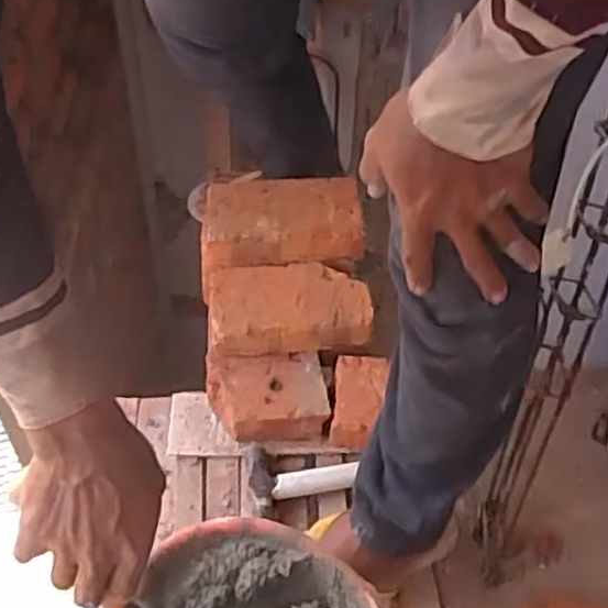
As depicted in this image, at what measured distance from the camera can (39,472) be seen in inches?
19.18

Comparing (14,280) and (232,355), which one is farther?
(232,355)

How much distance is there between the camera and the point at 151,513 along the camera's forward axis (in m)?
0.507

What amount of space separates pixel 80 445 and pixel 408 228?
0.831ft

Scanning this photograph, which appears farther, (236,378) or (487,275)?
(236,378)

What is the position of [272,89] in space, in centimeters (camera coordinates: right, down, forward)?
(-3.7, -25.0, 88.0)

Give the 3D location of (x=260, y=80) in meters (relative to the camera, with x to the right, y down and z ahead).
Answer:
(-0.049, -0.249, 0.842)

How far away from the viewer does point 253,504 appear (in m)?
0.870

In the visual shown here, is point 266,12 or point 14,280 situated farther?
point 266,12

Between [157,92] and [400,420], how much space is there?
5.135 feet

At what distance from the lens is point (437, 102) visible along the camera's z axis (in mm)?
465

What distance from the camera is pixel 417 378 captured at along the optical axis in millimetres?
630

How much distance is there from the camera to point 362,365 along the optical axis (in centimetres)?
95.9

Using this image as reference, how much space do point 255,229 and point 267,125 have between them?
13.2 cm

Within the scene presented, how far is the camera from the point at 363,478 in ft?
2.519

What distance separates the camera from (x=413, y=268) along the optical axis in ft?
1.796

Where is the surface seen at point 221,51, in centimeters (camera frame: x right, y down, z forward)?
(-8.8, -27.1, 80.6)

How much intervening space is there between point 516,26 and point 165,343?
91.67 inches

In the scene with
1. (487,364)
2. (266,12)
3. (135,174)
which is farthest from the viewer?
(135,174)

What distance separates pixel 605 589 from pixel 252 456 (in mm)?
2133

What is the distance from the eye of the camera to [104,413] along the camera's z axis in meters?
0.487

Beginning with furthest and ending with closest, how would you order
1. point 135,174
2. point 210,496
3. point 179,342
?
point 179,342
point 135,174
point 210,496

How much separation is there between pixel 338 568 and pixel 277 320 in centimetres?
35.9
